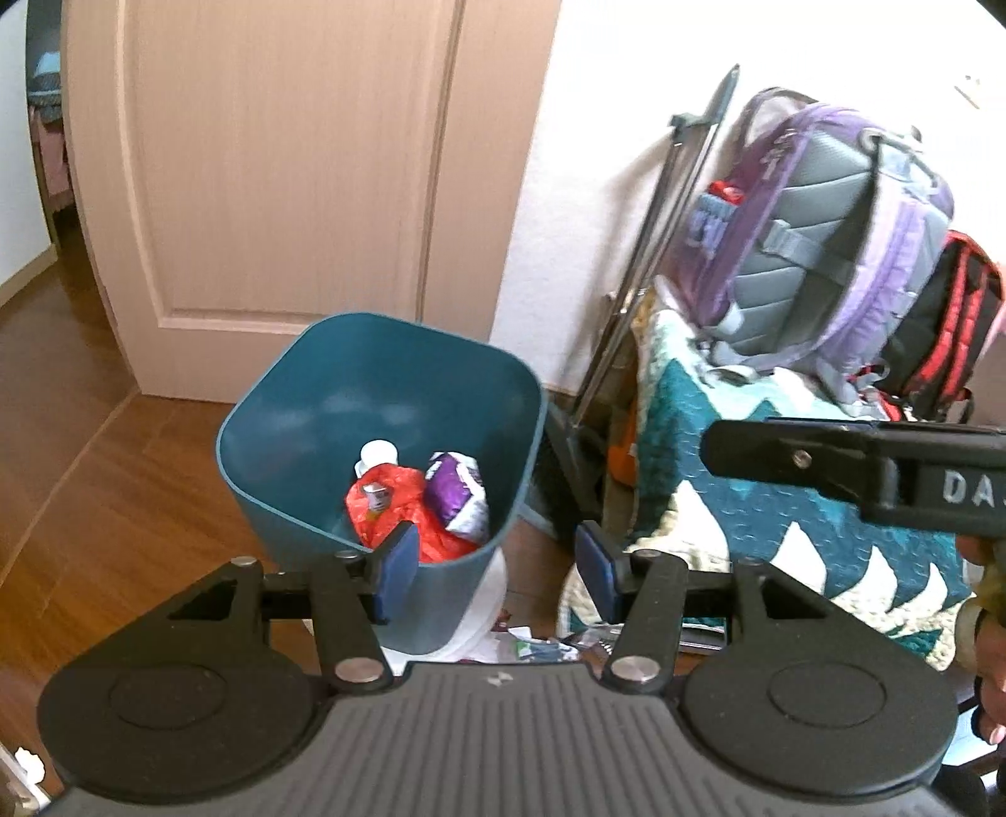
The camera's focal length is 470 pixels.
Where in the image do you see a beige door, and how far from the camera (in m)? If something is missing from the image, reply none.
(283, 156), 0.558 meters
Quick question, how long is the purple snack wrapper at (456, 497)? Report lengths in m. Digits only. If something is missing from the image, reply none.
0.074
